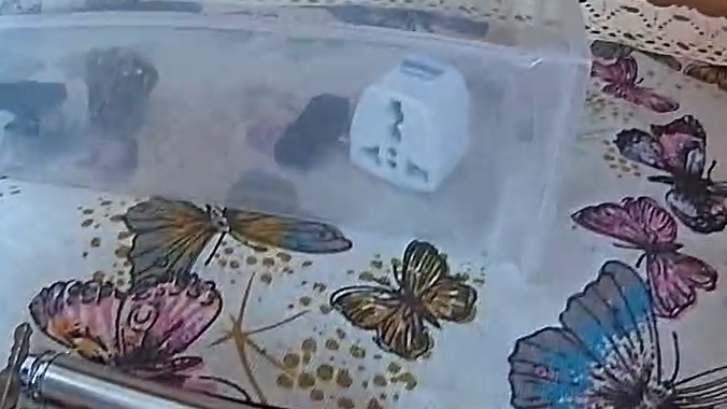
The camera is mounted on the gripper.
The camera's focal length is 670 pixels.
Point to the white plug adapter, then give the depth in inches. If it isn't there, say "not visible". (411,122), 7.2 in
